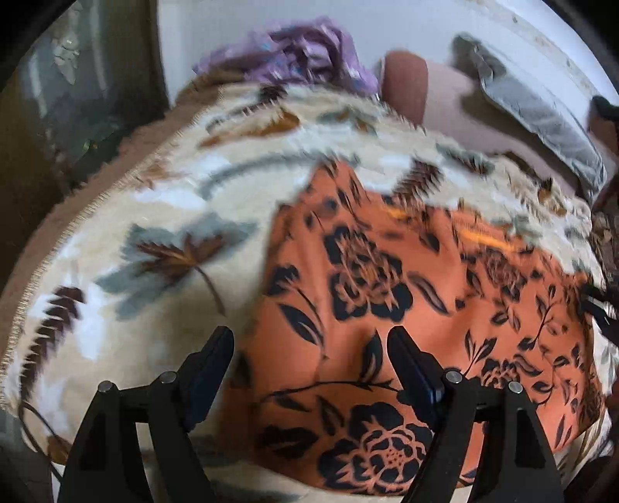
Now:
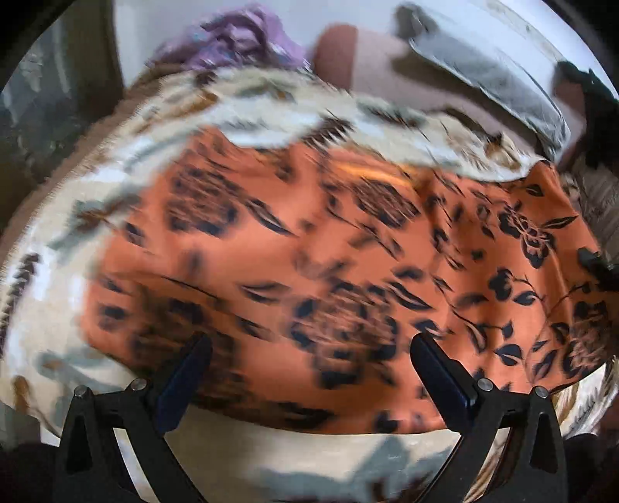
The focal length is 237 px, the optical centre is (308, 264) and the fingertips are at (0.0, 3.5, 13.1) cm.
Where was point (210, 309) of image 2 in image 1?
[400, 405]
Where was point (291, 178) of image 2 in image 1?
[439, 250]
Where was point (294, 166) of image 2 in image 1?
[439, 235]
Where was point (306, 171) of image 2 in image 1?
[451, 242]
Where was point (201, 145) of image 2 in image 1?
[340, 192]
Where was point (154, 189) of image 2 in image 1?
[307, 255]
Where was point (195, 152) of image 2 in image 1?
[339, 203]
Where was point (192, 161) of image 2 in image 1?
[341, 216]
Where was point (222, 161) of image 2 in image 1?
[361, 215]
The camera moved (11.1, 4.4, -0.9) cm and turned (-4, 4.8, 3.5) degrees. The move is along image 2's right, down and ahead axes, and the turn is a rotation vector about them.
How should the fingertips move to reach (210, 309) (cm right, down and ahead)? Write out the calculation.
In image 1: (400, 405)
Lens distortion: too large to triangulate
Depth by eye ~ 13.4 cm
Right of the camera ~ -6.0 cm
Down from the camera ~ 2.7 cm
From the fingertips = (right, down, depth) - fingertips = (-6.0, 2.7, 13.4) - (0.0, 3.5, 13.1) = (-6.0, -0.8, 0.3) cm
Between the fingers? no
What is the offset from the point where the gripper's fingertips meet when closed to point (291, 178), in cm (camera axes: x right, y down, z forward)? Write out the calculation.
In image 1: (439, 250)
Lens distortion: too large to triangulate
Depth by eye ~ 18.6 cm
Right of the camera ~ -1.4 cm
Down from the camera ~ -7.1 cm
From the fingertips = (right, down, depth) - fingertips = (-1.4, -7.1, 18.6) - (0.0, 3.5, 13.1) = (-1.4, -10.6, 5.5) cm
Between the fingers? no
